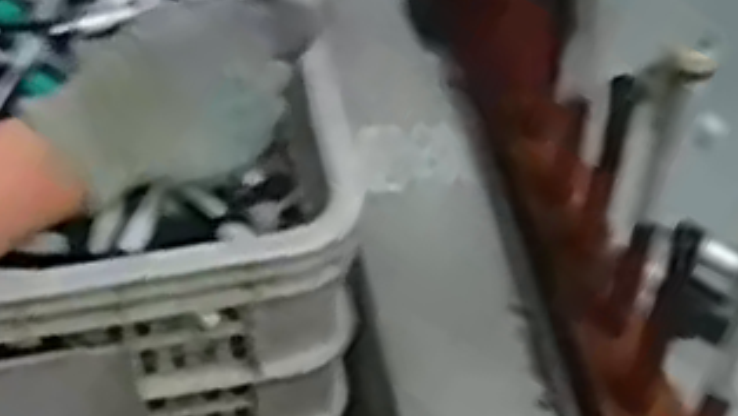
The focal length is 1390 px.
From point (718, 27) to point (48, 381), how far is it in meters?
0.58

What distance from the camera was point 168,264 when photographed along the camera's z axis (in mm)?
707

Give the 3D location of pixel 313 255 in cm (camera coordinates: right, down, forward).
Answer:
(-2.9, 2.5, 72.6)

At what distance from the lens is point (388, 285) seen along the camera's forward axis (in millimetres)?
894

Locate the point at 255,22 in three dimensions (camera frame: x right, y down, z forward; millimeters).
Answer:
(-57, -92, 697)

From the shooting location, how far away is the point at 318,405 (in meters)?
0.83

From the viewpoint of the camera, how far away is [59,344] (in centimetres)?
73.1

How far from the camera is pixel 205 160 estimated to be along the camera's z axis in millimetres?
716

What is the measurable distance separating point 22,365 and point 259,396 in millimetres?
138

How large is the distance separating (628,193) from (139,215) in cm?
26.3

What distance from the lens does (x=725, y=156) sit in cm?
99.3

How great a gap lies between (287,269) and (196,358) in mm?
97

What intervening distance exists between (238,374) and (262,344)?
31 millimetres

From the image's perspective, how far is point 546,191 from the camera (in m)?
0.81

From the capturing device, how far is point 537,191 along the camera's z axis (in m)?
0.81

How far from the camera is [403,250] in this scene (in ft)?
2.93

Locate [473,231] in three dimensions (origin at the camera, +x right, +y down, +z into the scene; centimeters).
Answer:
(6.7, 1.5, 89.3)
